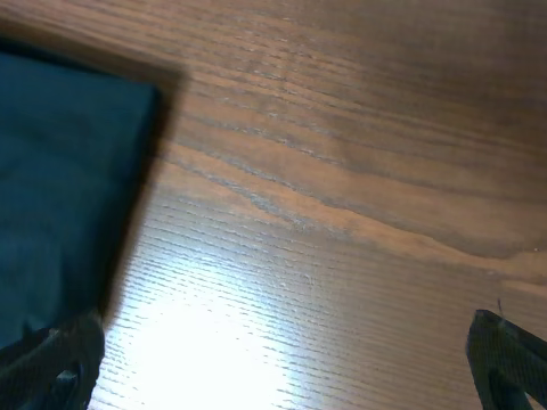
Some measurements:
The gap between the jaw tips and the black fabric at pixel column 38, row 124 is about 0.232 metres.
